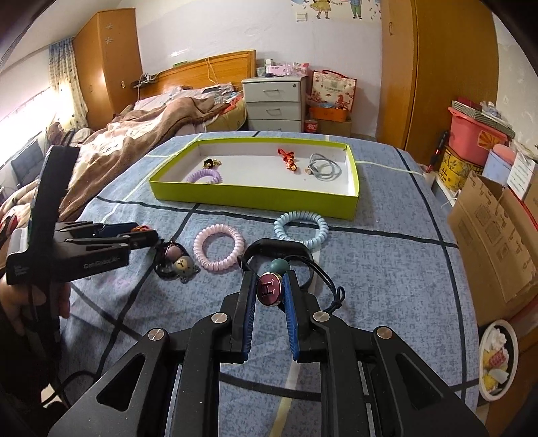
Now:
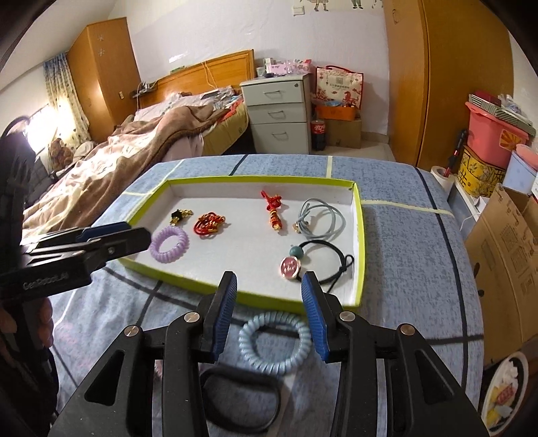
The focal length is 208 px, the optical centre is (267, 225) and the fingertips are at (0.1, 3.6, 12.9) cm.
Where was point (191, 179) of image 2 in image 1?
[219, 139]
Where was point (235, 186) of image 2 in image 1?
[257, 145]
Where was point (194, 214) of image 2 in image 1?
[222, 164]
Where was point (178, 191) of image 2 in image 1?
[205, 149]
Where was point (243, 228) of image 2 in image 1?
[266, 171]
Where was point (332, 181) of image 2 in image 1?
[330, 143]
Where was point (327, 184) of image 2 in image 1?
[327, 145]
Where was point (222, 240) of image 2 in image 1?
[251, 177]
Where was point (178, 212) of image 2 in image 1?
[210, 160]
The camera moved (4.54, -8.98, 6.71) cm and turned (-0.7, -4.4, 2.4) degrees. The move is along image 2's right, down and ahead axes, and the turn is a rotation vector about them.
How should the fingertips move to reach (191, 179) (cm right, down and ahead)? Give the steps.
Match in image 1: (219, 139)
Lens distortion: small
Corrected for the turn = (219, 139) rotated by (0.7, 4.4, -2.4) degrees = (232, 139)
Disparity in x = 232 - 191 = 41 px
Pixels from centre = 232 - 267 = -35 px
Depth = (focal length * move right - pixels from centre * move ahead) / disparity = (208 * 4.54 - (-35) * 6.71) / 41 = (944.32 - (-234.85)) / 41 = 1179.17 / 41 = 28.8 cm
Right of the camera ~ -11.3 cm
Down from the camera ~ -6.9 cm
Offset = (right, down, depth) - fingertips = (-11.3, -6.9, 28.8) - (0.1, 3.6, 12.9) = (-11.4, -10.5, 15.9) cm
Would closing now pinch that exact spot? no
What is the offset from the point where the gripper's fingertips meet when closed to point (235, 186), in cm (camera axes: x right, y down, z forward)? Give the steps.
Match in image 1: (257, 145)
Lens distortion: too large to triangulate
Depth ~ 27.1 cm
Right of the camera ~ -4.2 cm
Down from the camera ~ -5.3 cm
Offset = (right, down, depth) - fingertips = (-4.2, -5.3, 27.1) - (0.1, 3.6, 12.9) = (-4.3, -8.9, 14.2) cm
Would closing now pinch that exact spot? no
